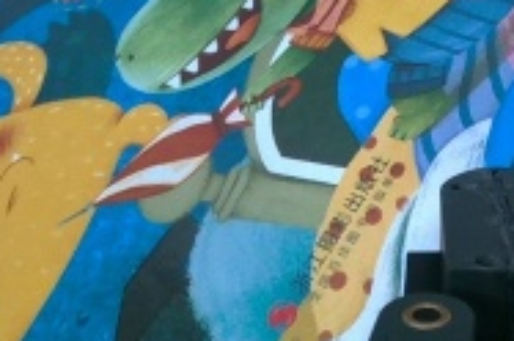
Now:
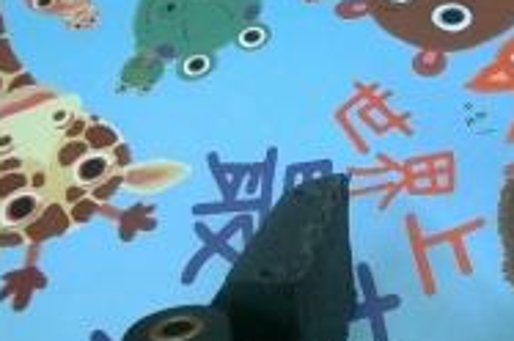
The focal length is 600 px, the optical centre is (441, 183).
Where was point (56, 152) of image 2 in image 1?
out of view
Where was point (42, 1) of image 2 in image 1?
out of view
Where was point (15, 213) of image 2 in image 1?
out of view
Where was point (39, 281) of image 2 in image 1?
out of view
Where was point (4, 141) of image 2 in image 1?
out of view
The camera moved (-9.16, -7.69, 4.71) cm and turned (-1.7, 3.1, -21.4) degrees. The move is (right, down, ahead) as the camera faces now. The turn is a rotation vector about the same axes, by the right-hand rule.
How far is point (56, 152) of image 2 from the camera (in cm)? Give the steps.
Match in image 1: out of view, so can't triangulate
Depth by eye ≈ 12.6 cm
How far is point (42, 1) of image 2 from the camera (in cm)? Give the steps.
Match in image 1: out of view, so can't triangulate
Depth by eye ≈ 14.9 cm
